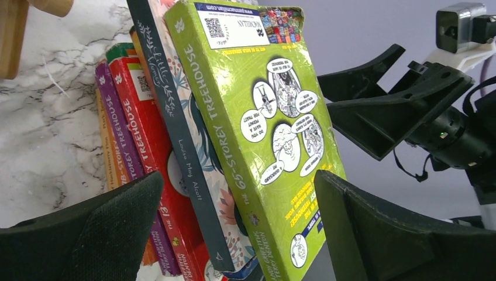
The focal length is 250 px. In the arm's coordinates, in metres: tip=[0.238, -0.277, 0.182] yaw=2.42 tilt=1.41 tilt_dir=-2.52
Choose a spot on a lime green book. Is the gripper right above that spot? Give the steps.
Lime green book: at (238, 40)
Where the gripper would land: (204, 182)
Offset right in the picture: about -0.013 m, ignoring height (the point only appears right of the landing spot because of the viewpoint)
Offset up in the picture: about 0.090 m
Picture right, in the arm's axes = (cos(yaw), sin(yaw)) = (cos(2.42), sin(2.42)) = (-0.751, 0.661)
Picture up, in the arm's axes = (-sin(yaw), cos(yaw)) = (-0.661, -0.751)
Move = offset right * picture right + offset up * picture up = -0.013 * (-0.751, 0.661) + 0.090 * (-0.661, -0.751) = (-0.050, -0.076) m
Target = tip + move = (0.238, -0.277) + (-0.050, -0.076) = (0.188, -0.353) m
Distance to move = sqrt((-0.050)^2 + (-0.076)^2) = 0.091 m
Lined up (within 0.02 m)? 0.091 >= 0.02, so no
